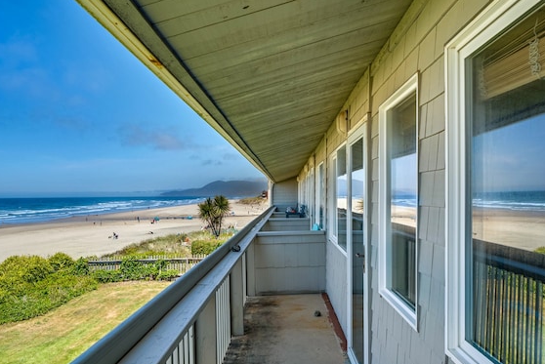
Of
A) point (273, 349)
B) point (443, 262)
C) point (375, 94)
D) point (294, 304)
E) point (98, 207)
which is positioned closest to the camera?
point (443, 262)

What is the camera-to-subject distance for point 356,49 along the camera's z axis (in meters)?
1.92

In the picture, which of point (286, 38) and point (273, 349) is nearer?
point (286, 38)

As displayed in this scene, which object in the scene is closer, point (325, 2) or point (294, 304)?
point (325, 2)

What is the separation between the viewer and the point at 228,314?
3.27 metres

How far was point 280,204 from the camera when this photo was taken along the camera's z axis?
14.8m

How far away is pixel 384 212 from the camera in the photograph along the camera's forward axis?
2003mm

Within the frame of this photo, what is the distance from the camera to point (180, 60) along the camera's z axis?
138 centimetres

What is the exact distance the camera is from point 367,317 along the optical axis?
231 centimetres

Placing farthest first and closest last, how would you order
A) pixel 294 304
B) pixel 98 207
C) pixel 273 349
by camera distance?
pixel 98 207 > pixel 294 304 > pixel 273 349

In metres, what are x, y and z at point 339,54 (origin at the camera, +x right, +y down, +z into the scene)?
(0.43, -0.81, 1.91)

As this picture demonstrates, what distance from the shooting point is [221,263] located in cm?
245

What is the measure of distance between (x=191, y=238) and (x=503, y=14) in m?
19.3

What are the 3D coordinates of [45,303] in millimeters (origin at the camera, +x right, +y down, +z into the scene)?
(-4346, 2330, 5933)

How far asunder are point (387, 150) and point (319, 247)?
3142 mm

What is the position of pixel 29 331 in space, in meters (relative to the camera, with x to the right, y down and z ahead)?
(-3.69, 2.28, 4.72)

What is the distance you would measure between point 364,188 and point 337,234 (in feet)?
5.05

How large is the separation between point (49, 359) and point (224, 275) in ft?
8.07

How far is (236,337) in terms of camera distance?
3457 millimetres

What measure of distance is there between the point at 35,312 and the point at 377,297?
6192 mm

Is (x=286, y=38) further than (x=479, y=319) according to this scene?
Yes

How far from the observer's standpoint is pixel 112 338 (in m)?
0.98

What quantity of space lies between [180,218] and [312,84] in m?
38.2
